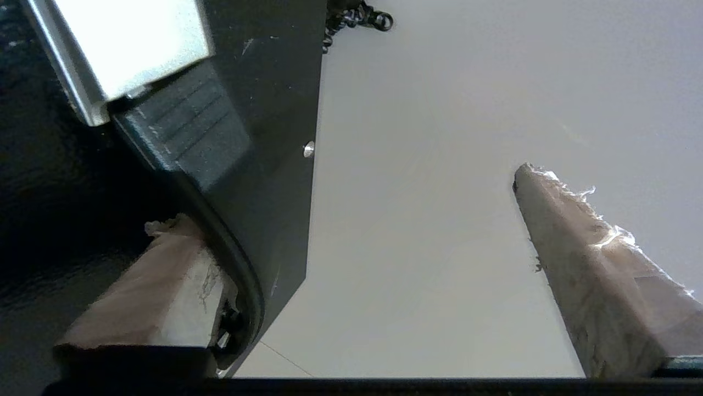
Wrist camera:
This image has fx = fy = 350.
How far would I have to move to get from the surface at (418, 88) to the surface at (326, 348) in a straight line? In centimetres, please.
Roughly 30.4cm
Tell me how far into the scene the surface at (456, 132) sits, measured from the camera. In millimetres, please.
Roughly 325mm
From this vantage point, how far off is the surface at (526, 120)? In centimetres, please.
Roughly 30.6cm
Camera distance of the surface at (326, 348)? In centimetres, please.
Roughly 41.2cm
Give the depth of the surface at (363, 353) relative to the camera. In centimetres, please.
Roughly 39.8cm
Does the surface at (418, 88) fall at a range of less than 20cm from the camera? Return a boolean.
False
